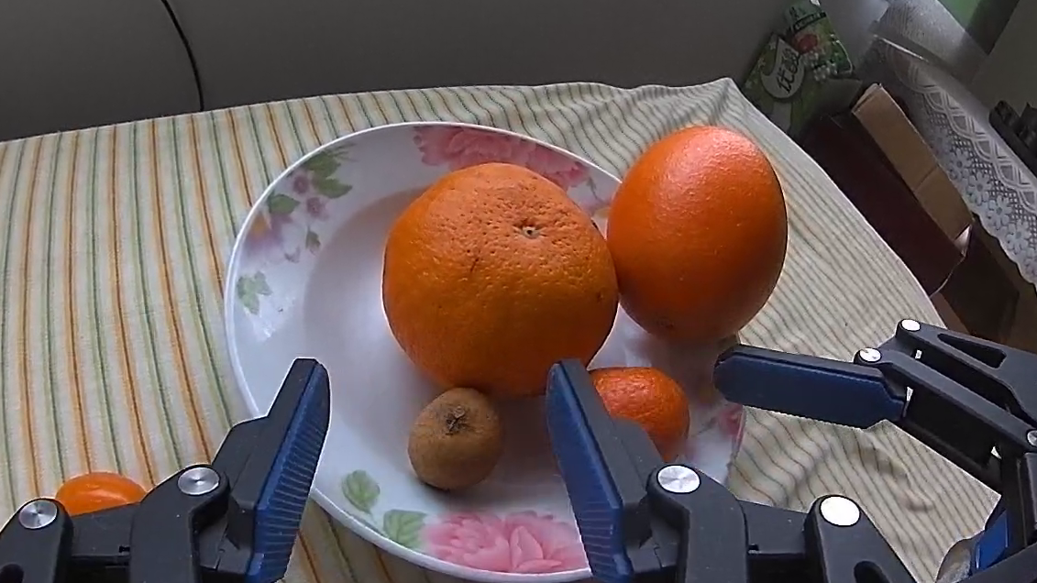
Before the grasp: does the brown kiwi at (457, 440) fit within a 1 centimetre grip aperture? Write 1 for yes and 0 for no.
0
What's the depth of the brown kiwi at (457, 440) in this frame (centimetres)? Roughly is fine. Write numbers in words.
fourteen centimetres
